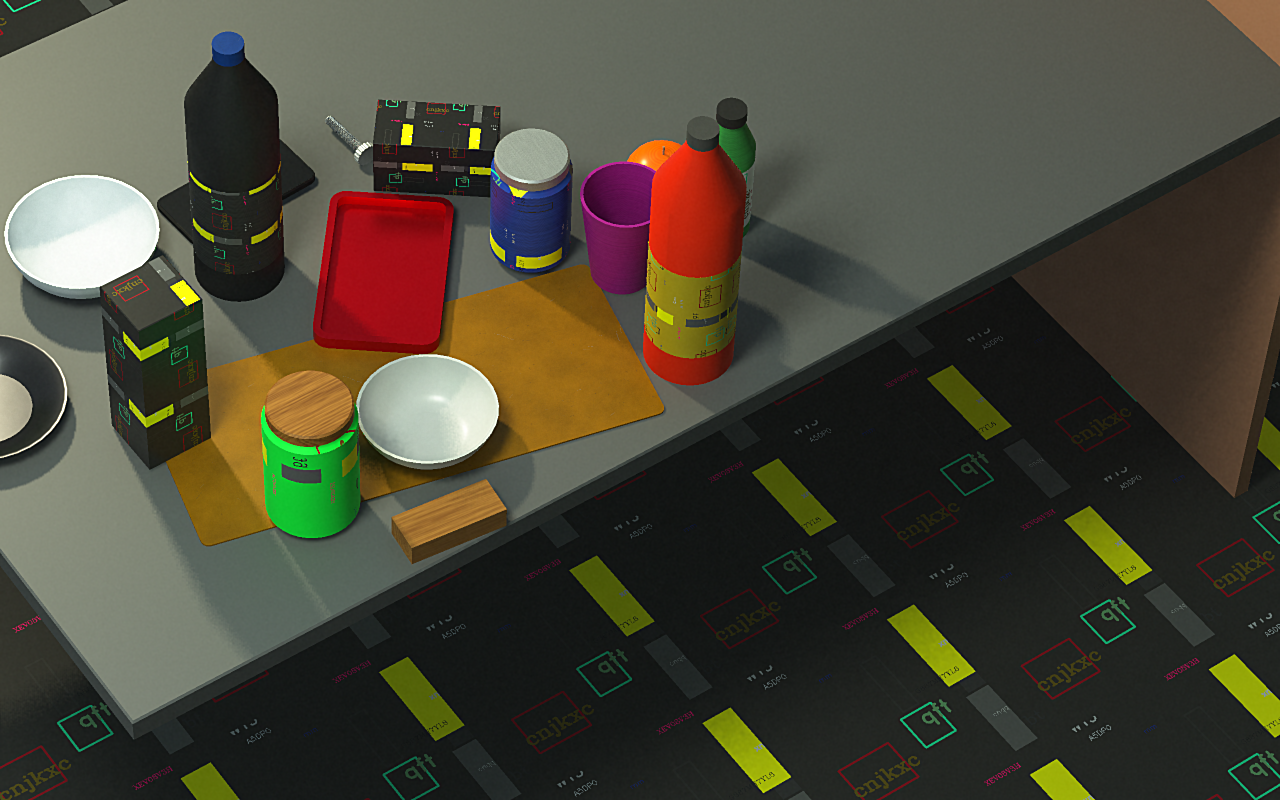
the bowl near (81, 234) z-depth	424 centimetres.
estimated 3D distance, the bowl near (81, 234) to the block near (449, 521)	52 centimetres.
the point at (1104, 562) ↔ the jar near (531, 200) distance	101 centimetres.
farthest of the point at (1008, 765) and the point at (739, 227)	The point at (1008, 765).
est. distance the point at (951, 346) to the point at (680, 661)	57 centimetres.
